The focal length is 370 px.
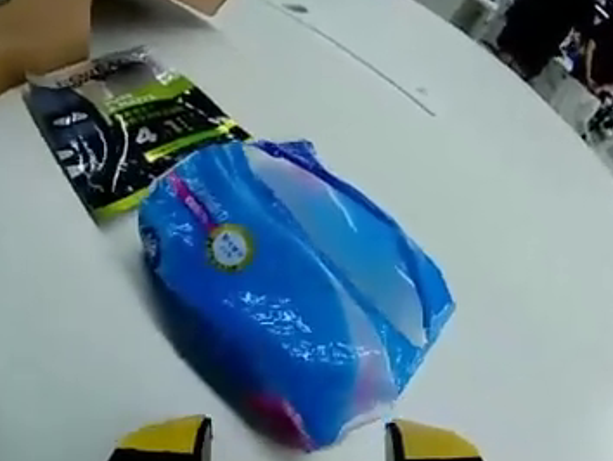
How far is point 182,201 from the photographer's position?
0.475 feet

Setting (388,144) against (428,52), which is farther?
(428,52)

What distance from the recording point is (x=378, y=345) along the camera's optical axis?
125 millimetres

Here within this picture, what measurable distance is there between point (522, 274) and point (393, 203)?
0.136m

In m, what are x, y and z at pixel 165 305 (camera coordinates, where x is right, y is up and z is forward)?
(-0.068, -0.036, 0.164)

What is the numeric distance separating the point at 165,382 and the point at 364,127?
25.9cm

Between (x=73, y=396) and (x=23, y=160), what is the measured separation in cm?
15.1

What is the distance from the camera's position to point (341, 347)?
4.85 inches

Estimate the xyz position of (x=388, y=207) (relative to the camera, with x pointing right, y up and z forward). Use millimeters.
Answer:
(60, 17, 261)

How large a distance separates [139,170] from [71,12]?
161 mm

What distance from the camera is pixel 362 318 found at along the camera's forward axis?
128mm

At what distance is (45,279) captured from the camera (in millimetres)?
146

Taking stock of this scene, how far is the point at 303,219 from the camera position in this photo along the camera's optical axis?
0.463 feet

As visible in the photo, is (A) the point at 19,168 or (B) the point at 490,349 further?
(B) the point at 490,349

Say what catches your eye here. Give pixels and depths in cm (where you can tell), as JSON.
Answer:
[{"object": "green-and-black packet", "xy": [129, 125], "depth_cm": 21.7}, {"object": "soft blue plastic bag", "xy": [295, 290], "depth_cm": 13.1}, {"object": "shoe box", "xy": [7, 9]}]

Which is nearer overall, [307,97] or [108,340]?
[108,340]

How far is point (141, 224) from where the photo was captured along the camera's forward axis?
0.149m

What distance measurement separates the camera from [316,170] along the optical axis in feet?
0.499
